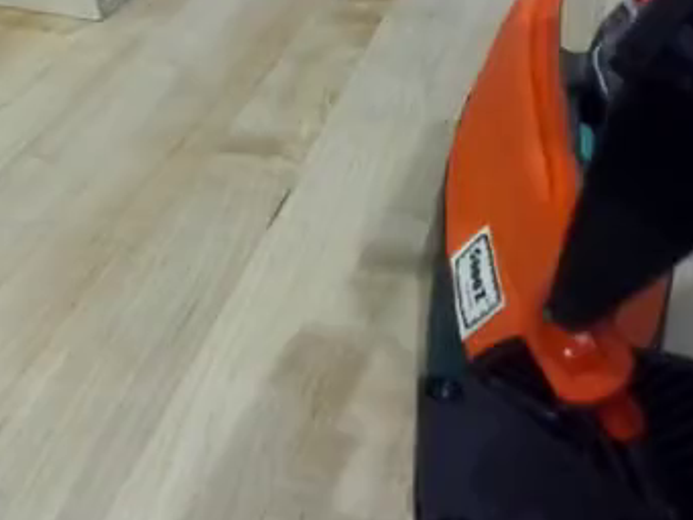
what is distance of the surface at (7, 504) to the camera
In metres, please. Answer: 0.24 m
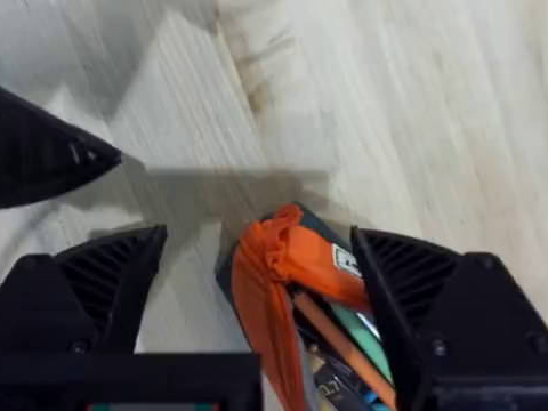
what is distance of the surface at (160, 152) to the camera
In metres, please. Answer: 0.27 m
